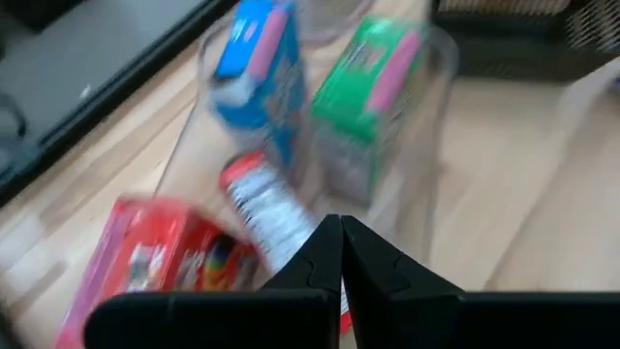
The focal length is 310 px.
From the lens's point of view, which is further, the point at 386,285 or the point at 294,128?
the point at 294,128

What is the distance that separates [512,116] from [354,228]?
0.269 m

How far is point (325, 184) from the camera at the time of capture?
0.260m

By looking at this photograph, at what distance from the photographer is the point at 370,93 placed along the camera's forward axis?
0.525ft

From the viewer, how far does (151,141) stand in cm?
31.8

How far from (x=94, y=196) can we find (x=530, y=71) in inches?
16.34

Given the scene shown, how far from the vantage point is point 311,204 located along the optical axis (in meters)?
0.271

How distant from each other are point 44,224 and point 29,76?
5.768 ft

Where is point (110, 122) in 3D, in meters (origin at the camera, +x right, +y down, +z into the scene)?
(-0.216, -0.059, 0.333)

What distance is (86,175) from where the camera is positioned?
0.310 m

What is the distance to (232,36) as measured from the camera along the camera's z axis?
17.7 cm

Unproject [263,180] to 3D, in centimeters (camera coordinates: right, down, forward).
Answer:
(-3.0, 0.2, 19.5)

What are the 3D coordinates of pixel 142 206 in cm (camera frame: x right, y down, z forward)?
(-8.2, 1.4, 15.1)

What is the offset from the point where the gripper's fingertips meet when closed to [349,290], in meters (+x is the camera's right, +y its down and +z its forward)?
(0.000, 0.013, -0.021)

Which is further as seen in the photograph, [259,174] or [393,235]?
[393,235]

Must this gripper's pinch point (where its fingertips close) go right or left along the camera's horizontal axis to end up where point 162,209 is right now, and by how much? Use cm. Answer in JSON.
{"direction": "left", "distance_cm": 8.3}

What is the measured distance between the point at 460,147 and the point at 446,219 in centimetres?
7.0

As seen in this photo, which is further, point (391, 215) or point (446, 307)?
point (391, 215)

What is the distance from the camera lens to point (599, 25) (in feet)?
0.887

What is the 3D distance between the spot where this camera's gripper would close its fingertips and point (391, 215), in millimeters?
163

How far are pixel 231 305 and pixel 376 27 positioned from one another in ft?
0.588

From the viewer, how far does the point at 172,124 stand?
0.324 meters

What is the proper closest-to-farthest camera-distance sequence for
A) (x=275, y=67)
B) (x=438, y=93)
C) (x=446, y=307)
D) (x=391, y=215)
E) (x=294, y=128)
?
(x=446, y=307) < (x=275, y=67) < (x=294, y=128) < (x=391, y=215) < (x=438, y=93)

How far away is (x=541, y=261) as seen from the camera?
9.26 inches

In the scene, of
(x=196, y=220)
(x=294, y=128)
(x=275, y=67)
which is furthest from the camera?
(x=294, y=128)

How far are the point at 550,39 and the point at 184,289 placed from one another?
397 mm

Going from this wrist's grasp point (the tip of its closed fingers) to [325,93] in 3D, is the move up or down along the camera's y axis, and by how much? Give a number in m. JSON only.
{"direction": "up", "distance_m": 0.063}
